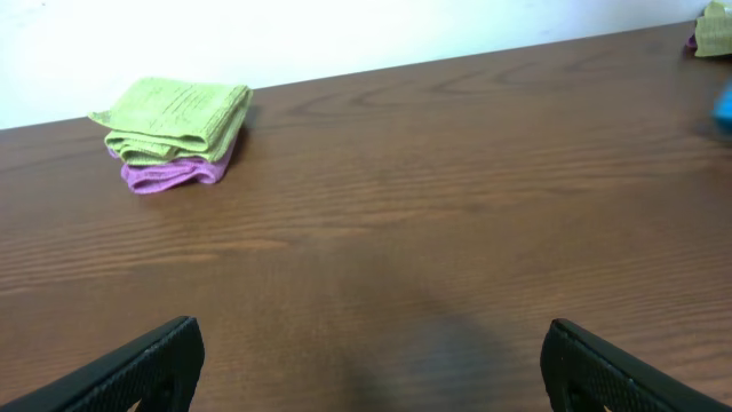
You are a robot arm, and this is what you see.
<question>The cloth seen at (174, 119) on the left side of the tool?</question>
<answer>Yes.</answer>
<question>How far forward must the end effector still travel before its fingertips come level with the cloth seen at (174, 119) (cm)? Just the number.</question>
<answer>32.1</answer>
